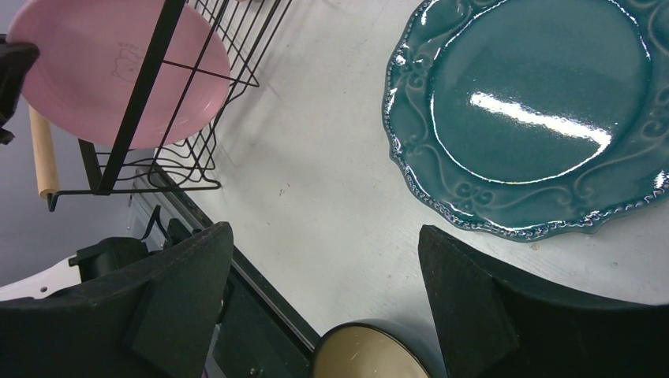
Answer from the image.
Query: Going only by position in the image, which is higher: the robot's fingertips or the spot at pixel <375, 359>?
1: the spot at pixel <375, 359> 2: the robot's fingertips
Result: 2
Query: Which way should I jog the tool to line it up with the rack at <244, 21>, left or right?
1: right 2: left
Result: 2
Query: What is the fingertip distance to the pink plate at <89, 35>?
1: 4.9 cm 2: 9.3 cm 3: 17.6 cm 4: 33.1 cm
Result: 4
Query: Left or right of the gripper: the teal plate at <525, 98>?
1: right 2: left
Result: 1
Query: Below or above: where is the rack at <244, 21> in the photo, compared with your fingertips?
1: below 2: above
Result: 2
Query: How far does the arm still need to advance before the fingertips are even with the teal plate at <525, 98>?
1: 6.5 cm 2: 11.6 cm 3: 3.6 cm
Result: 2
